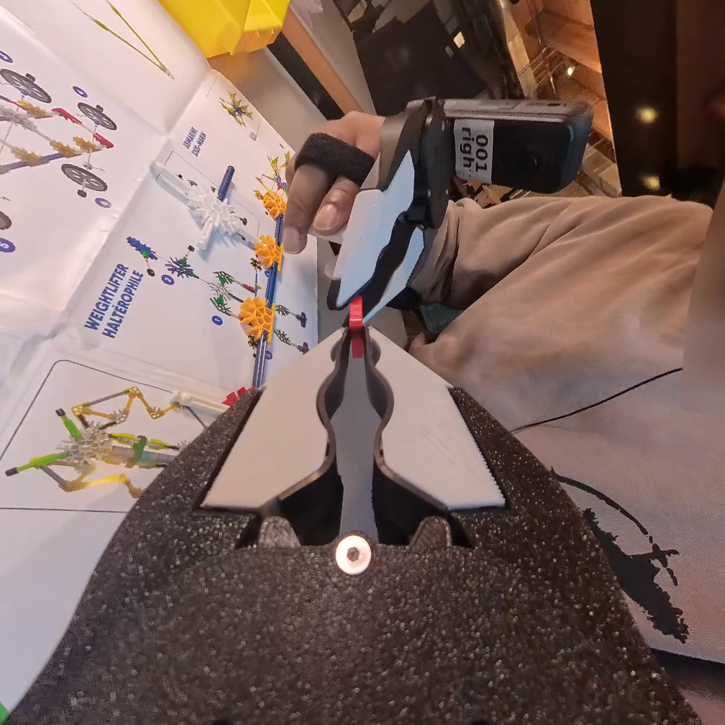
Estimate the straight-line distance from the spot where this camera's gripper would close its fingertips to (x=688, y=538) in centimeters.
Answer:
24.7

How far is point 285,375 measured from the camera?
0.102 metres

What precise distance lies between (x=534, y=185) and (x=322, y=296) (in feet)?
0.614

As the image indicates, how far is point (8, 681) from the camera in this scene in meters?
0.083

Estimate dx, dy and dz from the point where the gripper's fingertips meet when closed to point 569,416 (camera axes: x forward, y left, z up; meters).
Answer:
(0.092, -0.167, -0.058)

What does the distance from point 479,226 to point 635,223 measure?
16.0 centimetres

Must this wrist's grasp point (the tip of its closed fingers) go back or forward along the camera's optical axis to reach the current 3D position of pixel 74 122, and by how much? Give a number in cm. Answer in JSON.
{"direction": "forward", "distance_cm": 2.2}

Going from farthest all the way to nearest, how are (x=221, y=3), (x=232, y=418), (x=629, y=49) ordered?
(x=629, y=49), (x=221, y=3), (x=232, y=418)

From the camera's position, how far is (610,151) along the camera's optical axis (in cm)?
453.1

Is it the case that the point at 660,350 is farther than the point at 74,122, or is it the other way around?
the point at 660,350

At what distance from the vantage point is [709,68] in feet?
9.455

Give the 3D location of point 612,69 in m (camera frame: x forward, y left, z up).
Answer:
(3.182, -2.617, 3.068)

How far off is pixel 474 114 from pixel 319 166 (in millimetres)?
108

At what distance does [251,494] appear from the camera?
66 millimetres

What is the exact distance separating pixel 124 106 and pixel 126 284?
0.493ft

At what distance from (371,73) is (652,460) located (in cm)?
144.4

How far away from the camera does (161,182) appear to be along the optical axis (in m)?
0.204

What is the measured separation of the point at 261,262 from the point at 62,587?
214mm

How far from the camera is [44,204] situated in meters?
0.144

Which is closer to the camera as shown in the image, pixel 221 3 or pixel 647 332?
pixel 647 332

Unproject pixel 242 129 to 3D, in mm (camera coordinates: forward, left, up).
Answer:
(317, 125, 243)

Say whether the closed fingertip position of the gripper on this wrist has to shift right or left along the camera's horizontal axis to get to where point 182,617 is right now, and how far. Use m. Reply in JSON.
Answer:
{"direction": "left", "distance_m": 0.027}

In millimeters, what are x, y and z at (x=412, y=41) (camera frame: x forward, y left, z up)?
(1087, -177, 1147)

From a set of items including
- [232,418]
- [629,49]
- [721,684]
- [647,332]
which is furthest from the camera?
[629,49]

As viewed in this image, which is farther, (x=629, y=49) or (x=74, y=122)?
(x=629, y=49)

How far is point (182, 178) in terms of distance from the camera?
0.222 metres

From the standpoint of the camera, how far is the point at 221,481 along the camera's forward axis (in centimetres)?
6.8
